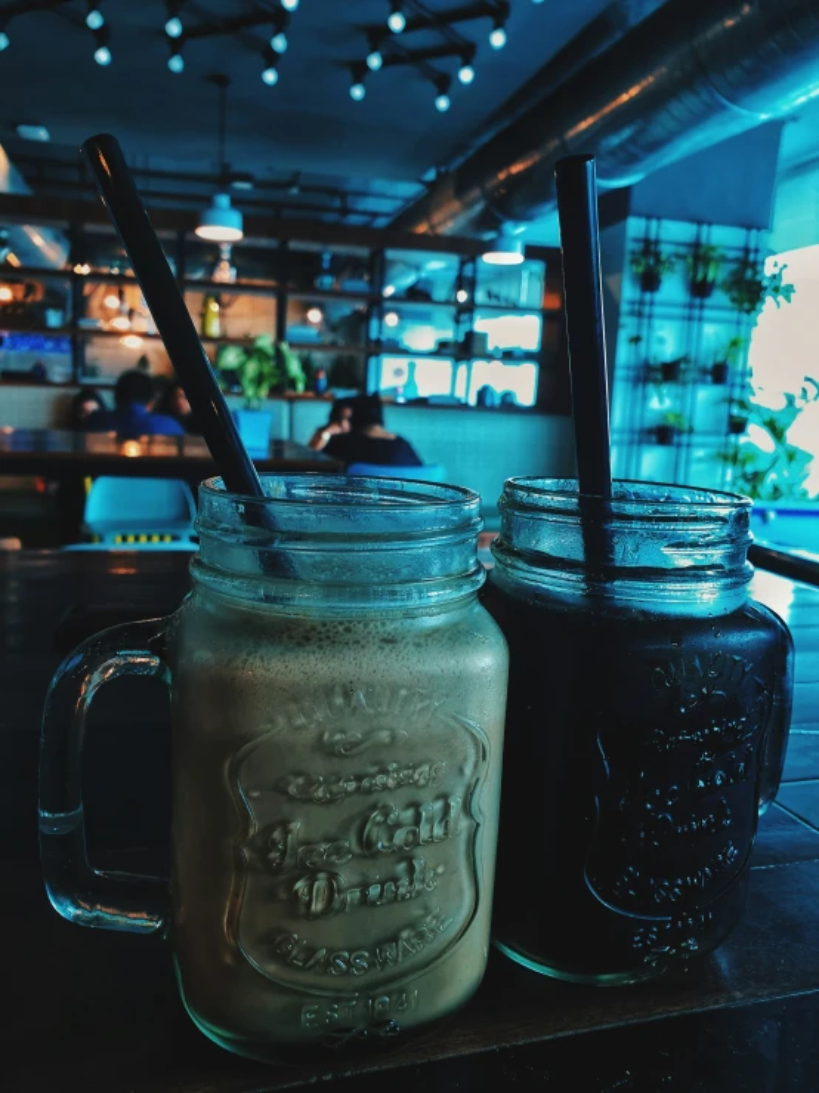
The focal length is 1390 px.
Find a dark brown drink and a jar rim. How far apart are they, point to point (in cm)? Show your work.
Dark brown drink: at (631, 728), depth ≈ 34.1 cm
Jar rim: at (348, 488), depth ≈ 36.6 cm
Difference across the image ≈ 9.2 cm
Depth difference = 36.6 - 34.1 = 2.5 cm
Straight-line distance = √(difference across the image² + depth difference²) = √(9.2² + 2.5²) = 9.5 cm
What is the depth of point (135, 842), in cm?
41.4
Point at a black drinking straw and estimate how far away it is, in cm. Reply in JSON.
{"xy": [587, 351], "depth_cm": 34.0}
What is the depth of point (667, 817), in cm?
34.8
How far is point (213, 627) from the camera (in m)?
0.318
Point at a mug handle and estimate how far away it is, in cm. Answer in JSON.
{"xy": [67, 790], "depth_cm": 33.2}
